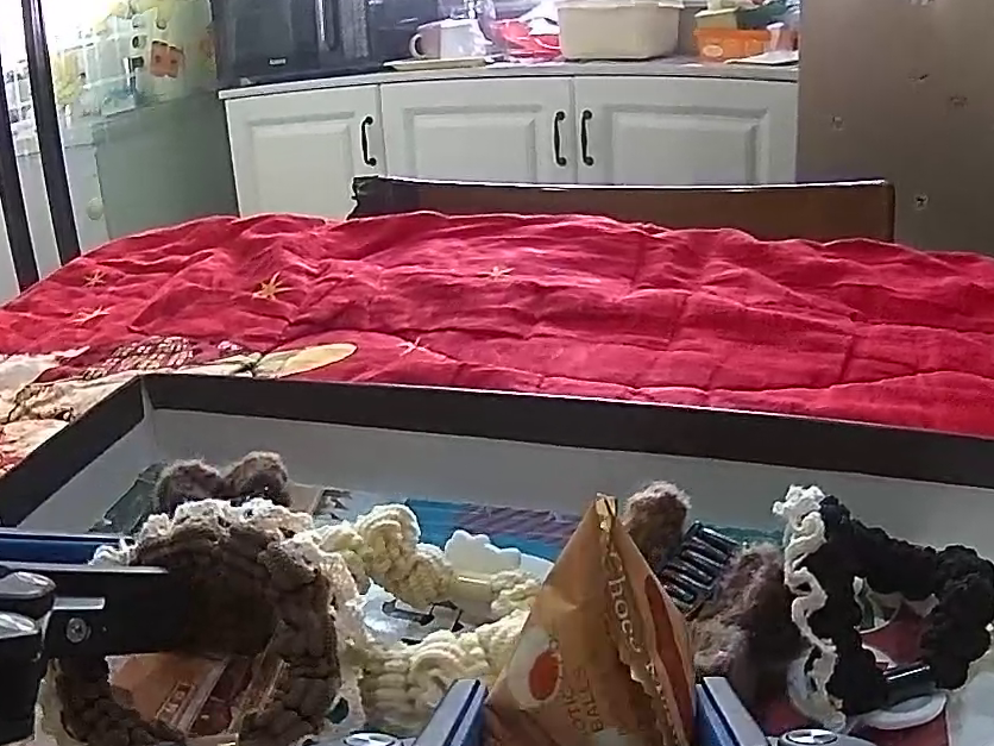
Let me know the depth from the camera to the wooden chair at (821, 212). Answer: 63.1 cm
